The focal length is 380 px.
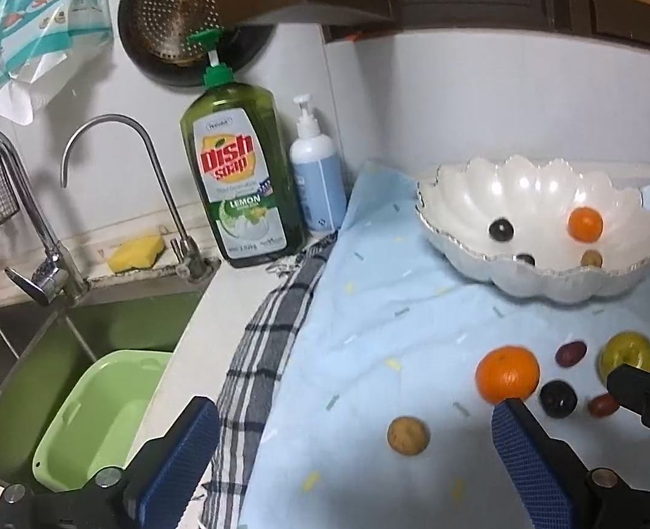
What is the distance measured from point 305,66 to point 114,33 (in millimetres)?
301

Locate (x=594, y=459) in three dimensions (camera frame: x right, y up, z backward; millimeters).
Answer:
(174, -124, -172)

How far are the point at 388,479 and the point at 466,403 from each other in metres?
0.080

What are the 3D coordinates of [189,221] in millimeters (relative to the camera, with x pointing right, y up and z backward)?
(-215, 71, -569)

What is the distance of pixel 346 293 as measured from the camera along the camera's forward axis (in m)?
0.374

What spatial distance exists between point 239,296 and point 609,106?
1.893 ft

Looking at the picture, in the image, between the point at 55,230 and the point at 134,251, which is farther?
the point at 55,230

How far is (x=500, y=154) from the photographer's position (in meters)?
0.472

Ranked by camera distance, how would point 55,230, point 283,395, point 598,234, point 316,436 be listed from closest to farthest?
point 316,436, point 283,395, point 598,234, point 55,230

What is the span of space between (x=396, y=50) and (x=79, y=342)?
2.266ft

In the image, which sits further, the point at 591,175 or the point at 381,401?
the point at 591,175

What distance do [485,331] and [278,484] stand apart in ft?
0.680

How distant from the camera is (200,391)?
0.305m

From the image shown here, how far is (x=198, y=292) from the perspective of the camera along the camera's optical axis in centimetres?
48.8

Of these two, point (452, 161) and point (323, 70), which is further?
point (452, 161)

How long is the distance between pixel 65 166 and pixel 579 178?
0.634 metres

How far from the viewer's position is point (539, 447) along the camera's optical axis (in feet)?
0.243

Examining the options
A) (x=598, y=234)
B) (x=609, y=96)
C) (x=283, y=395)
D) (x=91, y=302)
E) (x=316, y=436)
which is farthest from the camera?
(x=91, y=302)

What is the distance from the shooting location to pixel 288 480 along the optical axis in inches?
8.48

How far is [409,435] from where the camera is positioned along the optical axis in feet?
0.696

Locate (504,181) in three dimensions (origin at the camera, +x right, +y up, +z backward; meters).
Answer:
(0.237, 0.115, -0.454)

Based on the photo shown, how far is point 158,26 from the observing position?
37.4 cm

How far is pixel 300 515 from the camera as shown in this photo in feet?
0.633
